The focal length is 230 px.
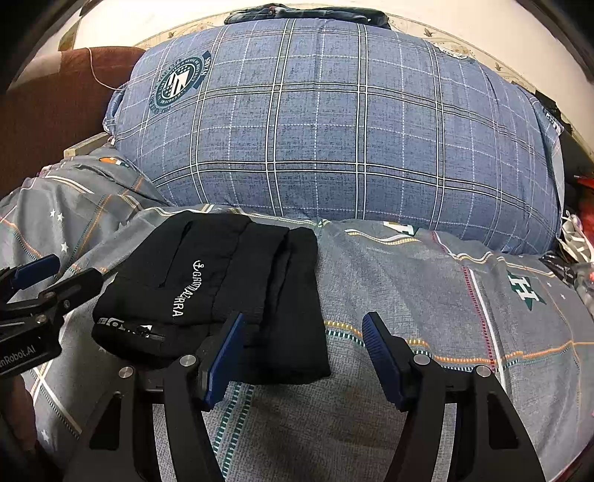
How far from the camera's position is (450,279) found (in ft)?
0.824

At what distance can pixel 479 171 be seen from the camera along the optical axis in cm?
33.6

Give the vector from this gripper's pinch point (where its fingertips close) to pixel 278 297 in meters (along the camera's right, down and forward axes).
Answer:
(-0.021, -0.002, 0.059)

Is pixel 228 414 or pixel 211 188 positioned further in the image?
pixel 211 188

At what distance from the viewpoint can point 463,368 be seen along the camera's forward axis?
0.503 feet

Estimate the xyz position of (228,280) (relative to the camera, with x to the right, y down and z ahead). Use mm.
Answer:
(-59, 20, 175)

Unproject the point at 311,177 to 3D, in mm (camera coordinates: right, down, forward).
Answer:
(15, -138, 386)

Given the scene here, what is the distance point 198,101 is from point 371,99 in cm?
33.8

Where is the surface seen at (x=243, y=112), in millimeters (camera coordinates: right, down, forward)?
(-111, -267, 355)

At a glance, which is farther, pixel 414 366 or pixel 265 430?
pixel 265 430

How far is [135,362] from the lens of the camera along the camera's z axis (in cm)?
12.7

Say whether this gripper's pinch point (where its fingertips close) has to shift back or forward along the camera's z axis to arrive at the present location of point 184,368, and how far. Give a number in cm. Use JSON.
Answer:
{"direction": "back", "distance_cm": 6.1}

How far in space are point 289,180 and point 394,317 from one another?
29.6cm

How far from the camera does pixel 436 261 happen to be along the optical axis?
0.921 ft

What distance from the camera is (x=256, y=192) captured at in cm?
41.3

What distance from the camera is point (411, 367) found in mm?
70

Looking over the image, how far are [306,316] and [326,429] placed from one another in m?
0.090

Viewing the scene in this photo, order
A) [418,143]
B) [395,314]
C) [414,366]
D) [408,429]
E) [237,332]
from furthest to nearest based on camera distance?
[418,143] → [395,314] → [237,332] → [414,366] → [408,429]

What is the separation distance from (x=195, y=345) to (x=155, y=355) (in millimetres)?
31

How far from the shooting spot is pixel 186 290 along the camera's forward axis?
0.158 m

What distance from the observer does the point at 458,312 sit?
0.208 m

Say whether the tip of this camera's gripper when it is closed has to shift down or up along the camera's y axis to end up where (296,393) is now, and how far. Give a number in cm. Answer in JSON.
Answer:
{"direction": "down", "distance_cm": 6.2}

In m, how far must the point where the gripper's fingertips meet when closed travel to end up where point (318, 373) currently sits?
0.050

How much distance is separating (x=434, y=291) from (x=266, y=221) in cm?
27.9

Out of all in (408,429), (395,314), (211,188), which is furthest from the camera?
(211,188)

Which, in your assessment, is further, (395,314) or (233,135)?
(233,135)

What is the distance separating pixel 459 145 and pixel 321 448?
49.9cm
